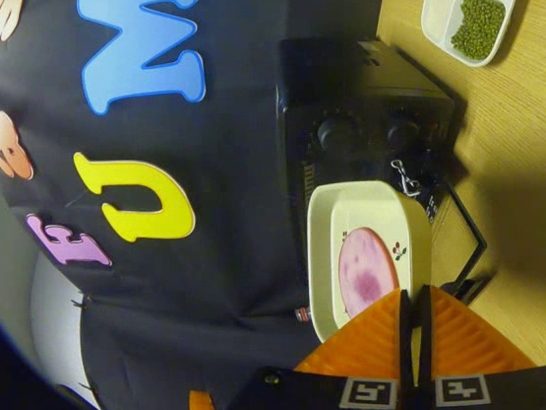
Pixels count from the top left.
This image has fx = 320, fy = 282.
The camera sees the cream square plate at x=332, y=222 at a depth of 24.1 cm.
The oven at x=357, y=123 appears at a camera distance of 27.5 cm.
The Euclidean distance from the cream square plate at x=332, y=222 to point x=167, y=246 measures 72.9 cm.
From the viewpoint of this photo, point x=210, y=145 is 67.4 cm away.
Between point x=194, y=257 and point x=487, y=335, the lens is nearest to point x=487, y=335.
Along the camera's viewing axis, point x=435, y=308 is 11.0 cm out.
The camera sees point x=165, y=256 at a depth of 88.9 cm.
